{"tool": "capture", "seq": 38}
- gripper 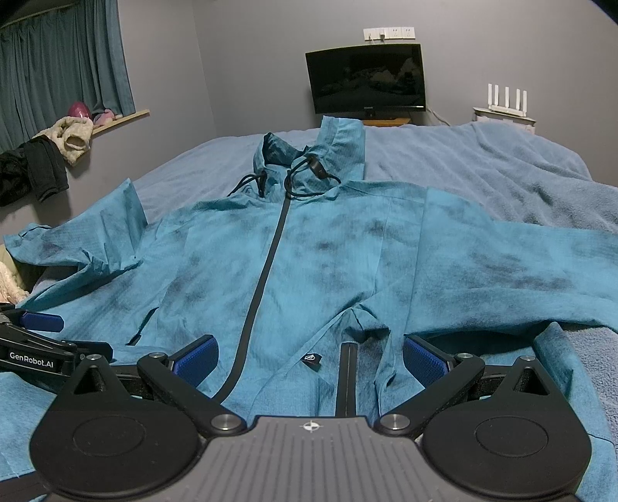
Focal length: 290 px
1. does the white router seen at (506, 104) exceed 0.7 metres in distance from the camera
yes
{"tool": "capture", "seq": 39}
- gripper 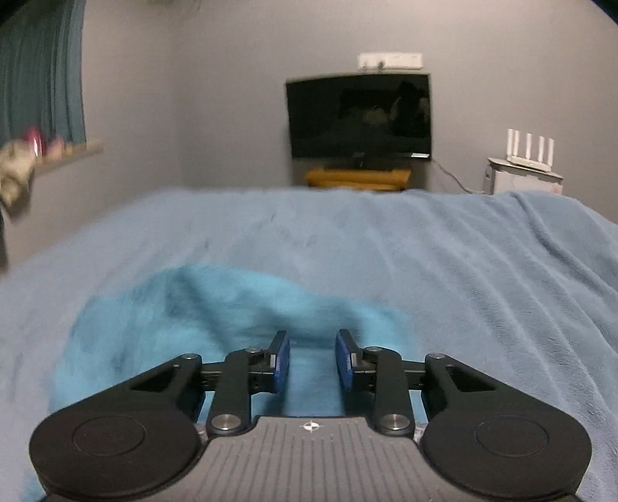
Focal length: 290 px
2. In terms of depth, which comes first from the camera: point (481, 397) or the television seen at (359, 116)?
point (481, 397)
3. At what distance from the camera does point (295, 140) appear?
1.73 metres
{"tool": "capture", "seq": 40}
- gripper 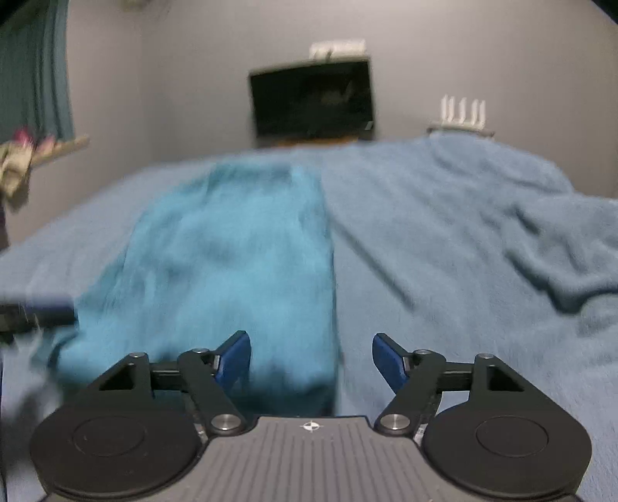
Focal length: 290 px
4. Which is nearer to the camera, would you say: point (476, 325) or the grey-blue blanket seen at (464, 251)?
point (476, 325)
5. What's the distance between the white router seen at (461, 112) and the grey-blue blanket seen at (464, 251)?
1.82 metres
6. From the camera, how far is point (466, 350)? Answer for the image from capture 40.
0.24 metres
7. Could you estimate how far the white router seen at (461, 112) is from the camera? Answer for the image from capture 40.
1.60 metres
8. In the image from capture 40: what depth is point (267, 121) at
1.90 metres
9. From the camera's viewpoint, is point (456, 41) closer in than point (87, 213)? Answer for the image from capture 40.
no
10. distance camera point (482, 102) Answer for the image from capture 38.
1.56 metres
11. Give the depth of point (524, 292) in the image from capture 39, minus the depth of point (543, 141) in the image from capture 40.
-1.12 metres
